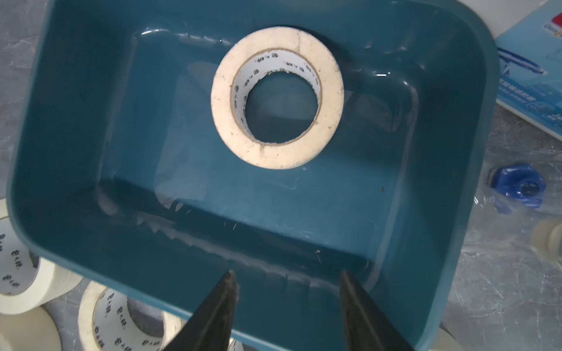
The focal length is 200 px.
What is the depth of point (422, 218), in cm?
16.0
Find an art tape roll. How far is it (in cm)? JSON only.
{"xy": [278, 49], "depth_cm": 17.1}
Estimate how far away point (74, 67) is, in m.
0.191
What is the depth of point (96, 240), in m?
0.190
